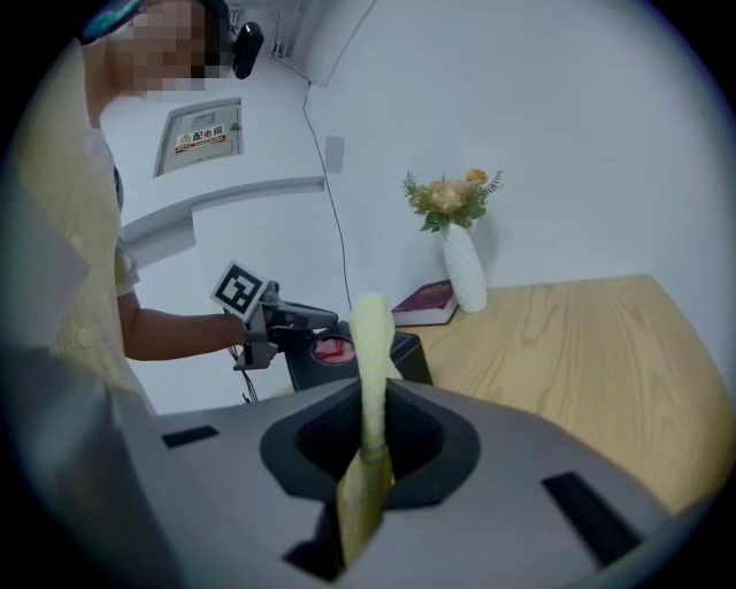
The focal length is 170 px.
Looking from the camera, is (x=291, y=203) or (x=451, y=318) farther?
(x=291, y=203)

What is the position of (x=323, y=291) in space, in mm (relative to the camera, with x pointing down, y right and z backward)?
(-5, -248, -836)

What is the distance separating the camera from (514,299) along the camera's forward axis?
32.7 cm

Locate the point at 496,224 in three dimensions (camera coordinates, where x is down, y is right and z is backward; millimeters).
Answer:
(-177, 319, -382)

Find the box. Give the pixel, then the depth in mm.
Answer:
[408,358], 173 mm

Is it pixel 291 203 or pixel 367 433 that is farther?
pixel 291 203

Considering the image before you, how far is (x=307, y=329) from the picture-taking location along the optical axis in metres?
0.259

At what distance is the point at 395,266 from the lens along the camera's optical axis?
2.446ft

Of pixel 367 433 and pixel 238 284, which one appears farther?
pixel 238 284

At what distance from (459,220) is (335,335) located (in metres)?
0.331

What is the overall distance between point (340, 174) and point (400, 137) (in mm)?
461

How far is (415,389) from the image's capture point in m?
0.080

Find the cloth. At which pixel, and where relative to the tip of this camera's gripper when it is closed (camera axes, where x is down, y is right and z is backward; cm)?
(370, 339), offset (-2.4, 0.5, 0.4)

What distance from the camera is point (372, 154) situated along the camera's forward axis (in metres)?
0.629

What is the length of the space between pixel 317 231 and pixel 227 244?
1.419ft

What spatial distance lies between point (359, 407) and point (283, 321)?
0.203 m

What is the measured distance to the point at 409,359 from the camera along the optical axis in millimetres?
174

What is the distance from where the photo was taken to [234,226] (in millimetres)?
624

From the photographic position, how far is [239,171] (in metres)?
0.587
